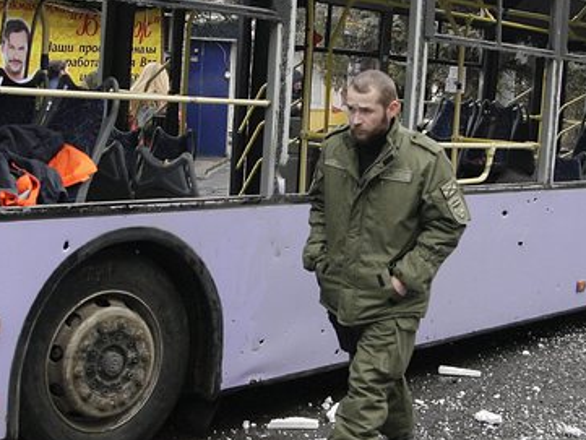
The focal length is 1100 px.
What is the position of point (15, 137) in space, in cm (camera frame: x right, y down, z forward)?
(-117, -35, 467)

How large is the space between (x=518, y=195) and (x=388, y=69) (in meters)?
1.48

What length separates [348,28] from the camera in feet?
26.1

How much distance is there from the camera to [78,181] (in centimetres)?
477

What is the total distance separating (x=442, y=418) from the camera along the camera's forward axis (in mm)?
6046

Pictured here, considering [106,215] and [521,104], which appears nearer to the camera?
[106,215]

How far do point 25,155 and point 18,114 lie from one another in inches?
8.4

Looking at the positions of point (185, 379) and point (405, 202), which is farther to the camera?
point (185, 379)

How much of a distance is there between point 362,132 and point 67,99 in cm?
139

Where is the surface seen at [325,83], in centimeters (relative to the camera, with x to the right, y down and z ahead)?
(23, -97, 781)

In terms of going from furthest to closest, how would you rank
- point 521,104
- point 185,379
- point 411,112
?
point 521,104 > point 411,112 > point 185,379

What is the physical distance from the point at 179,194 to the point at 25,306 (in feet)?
3.53

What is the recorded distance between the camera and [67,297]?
183 inches

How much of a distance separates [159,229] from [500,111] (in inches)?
191

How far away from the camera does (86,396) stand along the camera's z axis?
15.6 feet

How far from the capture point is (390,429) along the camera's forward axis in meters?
4.96

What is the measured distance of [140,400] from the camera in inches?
198

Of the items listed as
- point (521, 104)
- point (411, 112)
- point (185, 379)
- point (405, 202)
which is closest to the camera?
point (405, 202)

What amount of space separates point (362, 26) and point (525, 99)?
180 centimetres

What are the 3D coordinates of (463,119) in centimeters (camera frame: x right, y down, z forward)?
(140, -83, 905)

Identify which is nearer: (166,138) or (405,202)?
(405,202)

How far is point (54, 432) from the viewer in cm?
466

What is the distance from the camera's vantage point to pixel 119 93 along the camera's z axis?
470 centimetres
